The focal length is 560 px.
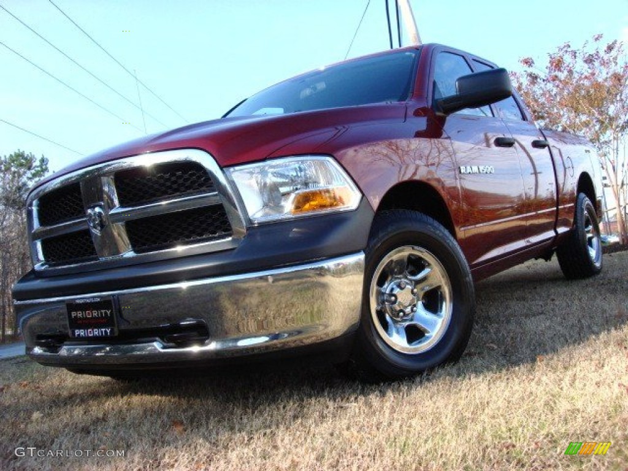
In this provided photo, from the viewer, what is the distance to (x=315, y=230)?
7.61 feet

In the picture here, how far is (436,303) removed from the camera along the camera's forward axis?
2.99 m

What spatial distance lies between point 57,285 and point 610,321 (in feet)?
10.6

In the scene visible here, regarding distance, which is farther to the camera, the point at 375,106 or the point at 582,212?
the point at 582,212

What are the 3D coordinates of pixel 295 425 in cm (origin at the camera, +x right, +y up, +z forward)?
(-7, -75, 223)

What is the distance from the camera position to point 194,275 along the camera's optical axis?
2.30 m

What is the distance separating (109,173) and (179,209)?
1.34 feet

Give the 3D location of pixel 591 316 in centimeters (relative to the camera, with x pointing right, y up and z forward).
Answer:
(186, -54, 377)

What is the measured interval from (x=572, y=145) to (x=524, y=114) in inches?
32.0

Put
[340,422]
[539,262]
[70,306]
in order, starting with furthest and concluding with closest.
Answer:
[539,262] → [70,306] → [340,422]

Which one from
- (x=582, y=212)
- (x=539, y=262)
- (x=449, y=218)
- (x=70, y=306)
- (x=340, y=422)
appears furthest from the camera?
(x=539, y=262)

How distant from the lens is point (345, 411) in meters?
2.32

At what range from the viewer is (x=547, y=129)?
5160mm

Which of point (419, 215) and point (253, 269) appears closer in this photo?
point (253, 269)

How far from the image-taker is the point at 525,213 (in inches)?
161

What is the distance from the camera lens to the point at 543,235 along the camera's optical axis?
4.55 m

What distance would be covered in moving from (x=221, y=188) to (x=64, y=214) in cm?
100

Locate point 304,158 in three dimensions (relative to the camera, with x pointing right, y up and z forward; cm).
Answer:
(-4, 33, 243)

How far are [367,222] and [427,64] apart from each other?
5.29 ft

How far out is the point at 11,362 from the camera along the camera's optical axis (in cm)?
577

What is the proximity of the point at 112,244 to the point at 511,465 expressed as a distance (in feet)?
6.04

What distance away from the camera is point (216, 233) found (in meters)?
2.39

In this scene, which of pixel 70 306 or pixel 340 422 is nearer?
pixel 340 422
